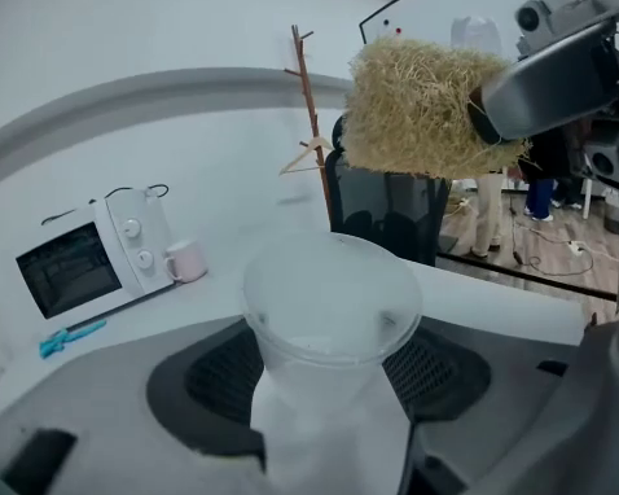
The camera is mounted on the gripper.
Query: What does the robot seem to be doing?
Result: handling a bundle of straw-like material
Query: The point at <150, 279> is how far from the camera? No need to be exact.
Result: Approximately 398 millimeters.
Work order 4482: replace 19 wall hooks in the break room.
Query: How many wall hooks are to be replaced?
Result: 19 wall hooks
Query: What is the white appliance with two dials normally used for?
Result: heating food
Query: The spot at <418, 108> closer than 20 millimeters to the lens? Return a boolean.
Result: False
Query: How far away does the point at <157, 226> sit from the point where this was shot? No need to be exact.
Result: Roughly 428 millimeters from the viewpoint.
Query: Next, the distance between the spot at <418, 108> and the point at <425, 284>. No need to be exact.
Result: My estimate is 277 millimeters.
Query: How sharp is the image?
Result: somewhat soft and blurry
